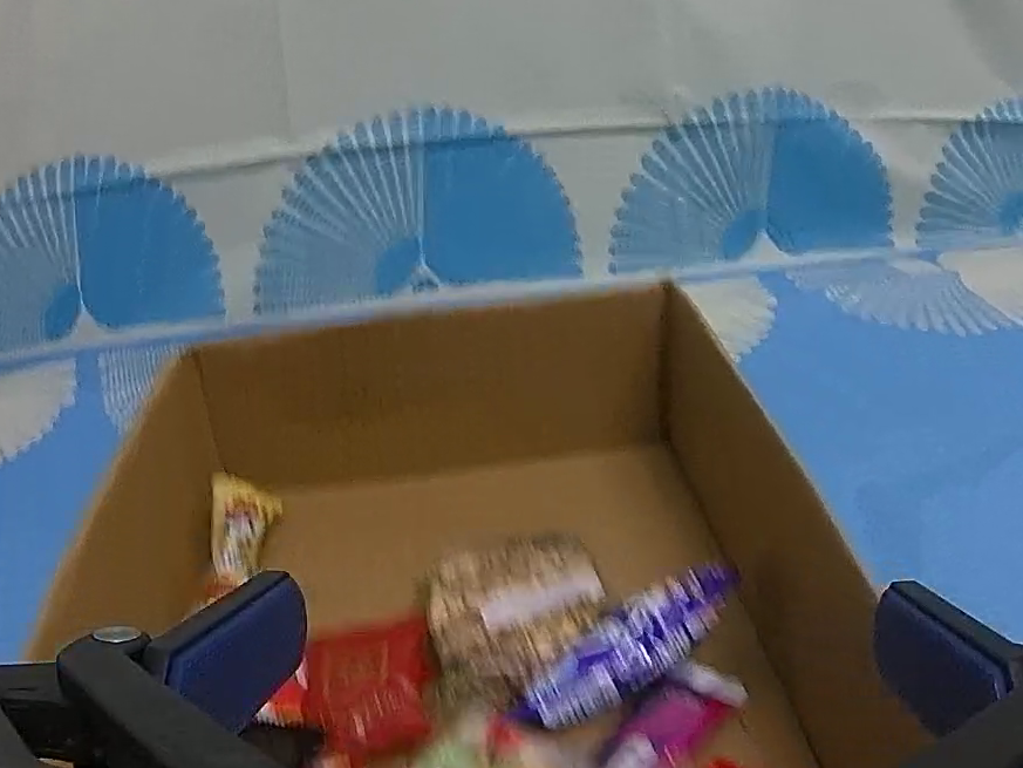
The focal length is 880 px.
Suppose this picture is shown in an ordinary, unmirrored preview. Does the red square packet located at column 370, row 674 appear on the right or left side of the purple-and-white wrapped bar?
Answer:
left
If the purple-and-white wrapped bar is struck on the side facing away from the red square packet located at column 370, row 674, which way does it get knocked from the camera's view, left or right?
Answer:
left
